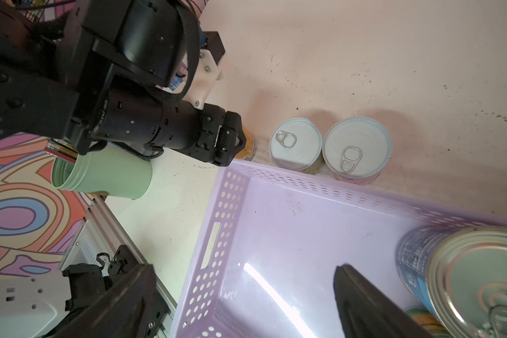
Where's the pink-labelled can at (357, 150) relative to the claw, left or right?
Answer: To center on the pink-labelled can at (357, 150), the arm must translate right.
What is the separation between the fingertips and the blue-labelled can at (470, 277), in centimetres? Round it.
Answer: The distance separating the blue-labelled can at (470, 277) from the fingertips is 17 cm.
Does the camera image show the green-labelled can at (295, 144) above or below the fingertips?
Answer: In the camera image, the green-labelled can at (295, 144) is above the fingertips.
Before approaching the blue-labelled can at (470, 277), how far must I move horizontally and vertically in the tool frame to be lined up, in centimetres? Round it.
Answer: To line the gripper up with the blue-labelled can at (470, 277) in its own frame, it should move 16 cm right and 4 cm down.
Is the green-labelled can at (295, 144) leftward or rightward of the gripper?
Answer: To line up with the green-labelled can at (295, 144), the gripper must shift right.
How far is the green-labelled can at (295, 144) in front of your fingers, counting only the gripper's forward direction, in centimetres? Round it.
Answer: To be level with the green-labelled can at (295, 144), the gripper must still advance 20 cm.
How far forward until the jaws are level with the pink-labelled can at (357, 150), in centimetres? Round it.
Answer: The along-axis distance from the fingertips to the pink-labelled can at (357, 150) works out to 16 cm.
